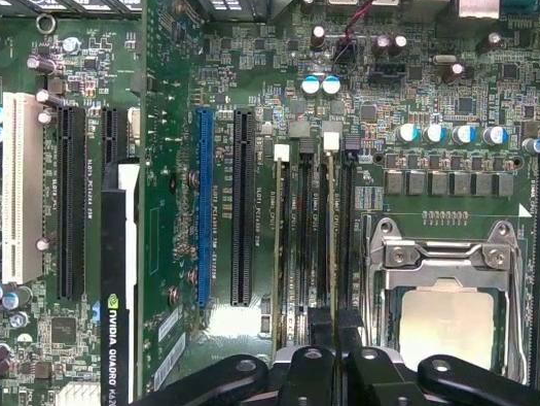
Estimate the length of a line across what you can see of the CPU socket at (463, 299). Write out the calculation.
Actual size: about 7.5 cm
Opposite edges: (363, 297), (521, 301)
Apparent size = sqrt((521 - 363)^2 + (301 - 297)^2) = 158 px
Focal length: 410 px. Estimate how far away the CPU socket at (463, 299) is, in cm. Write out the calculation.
Distance = focal length * actual size / apparent size = 410 * 7.5 / 158 = 19.5 cm
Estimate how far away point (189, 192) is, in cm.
16.7
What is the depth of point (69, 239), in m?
0.188
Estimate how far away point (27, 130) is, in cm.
18.1
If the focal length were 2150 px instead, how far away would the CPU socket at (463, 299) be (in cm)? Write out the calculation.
Distance = focal length * actual size / apparent size = 2150 * 7.5 / 158 = 102.1 cm
